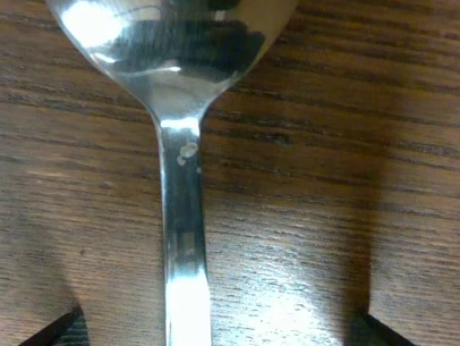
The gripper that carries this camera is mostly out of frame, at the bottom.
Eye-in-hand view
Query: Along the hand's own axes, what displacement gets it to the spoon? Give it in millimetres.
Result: Left: 6 millimeters, then up: 69 millimeters, then back: 8 millimeters.
